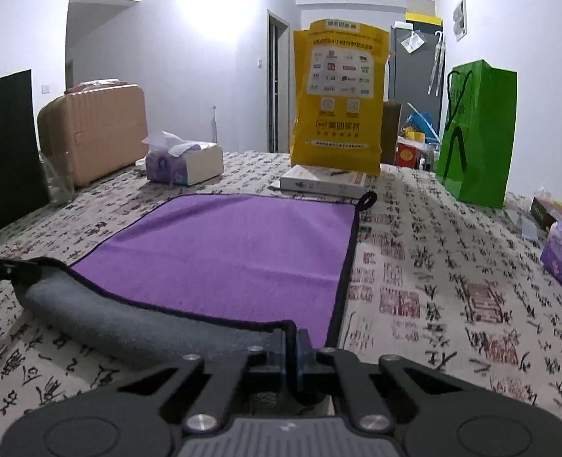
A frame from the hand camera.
The z-distance from the camera to the calligraphy-print tablecloth at (446, 297) is twenty-two centimetres.
A string stretched from the spot at (201, 28) to the spot at (404, 146) would measure two hundred thirty-six centimetres.
Looking at the yellow paper bag at (338, 95) and the spot at (271, 135), the one further back is the spot at (271, 135).
